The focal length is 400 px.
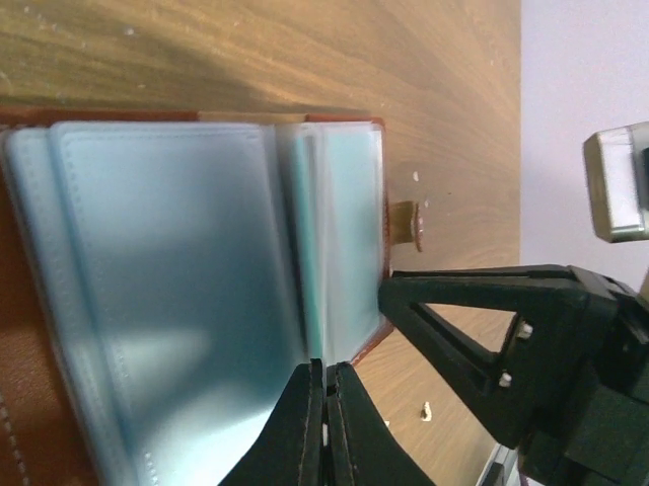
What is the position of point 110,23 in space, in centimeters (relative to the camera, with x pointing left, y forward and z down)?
(4.8, 8.8, -5.0)

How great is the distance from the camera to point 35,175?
0.237ft

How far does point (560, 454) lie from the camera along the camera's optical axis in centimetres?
13.0

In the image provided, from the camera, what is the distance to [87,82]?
84 millimetres

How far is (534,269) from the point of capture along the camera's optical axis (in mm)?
171

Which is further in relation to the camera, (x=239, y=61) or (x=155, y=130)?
(x=239, y=61)

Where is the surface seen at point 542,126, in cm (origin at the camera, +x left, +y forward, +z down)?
(-29.8, 53.7, -16.5)

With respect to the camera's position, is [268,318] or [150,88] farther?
[268,318]

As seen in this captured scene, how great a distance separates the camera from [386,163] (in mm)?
200

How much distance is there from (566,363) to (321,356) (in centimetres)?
8.4

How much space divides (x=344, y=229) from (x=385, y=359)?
87mm

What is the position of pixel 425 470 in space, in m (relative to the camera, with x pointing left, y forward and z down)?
(-0.066, 0.255, 0.144)

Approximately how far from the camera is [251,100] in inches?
4.87

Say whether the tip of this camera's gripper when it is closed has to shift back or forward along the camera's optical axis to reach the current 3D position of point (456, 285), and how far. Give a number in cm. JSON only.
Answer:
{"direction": "forward", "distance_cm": 6.3}

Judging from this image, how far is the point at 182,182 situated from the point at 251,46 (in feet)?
0.18

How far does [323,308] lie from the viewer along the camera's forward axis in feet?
0.46

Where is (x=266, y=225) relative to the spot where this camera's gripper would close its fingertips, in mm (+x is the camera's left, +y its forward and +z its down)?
(18, 27, -41)

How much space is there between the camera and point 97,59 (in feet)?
0.28

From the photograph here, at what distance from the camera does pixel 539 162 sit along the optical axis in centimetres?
54.1

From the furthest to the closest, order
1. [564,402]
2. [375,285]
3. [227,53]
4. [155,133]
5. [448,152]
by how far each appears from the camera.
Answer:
[448,152], [375,285], [564,402], [227,53], [155,133]

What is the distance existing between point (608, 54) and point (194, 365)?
0.61 m

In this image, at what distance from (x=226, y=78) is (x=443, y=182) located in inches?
7.43

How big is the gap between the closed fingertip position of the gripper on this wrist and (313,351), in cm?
4.4

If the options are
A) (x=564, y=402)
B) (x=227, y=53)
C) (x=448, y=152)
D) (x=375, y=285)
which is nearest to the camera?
(x=227, y=53)

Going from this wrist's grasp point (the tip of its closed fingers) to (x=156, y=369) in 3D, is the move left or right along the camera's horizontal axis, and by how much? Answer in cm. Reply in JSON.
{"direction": "left", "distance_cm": 4.0}

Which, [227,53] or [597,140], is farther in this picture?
[597,140]

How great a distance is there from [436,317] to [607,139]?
9.7 cm
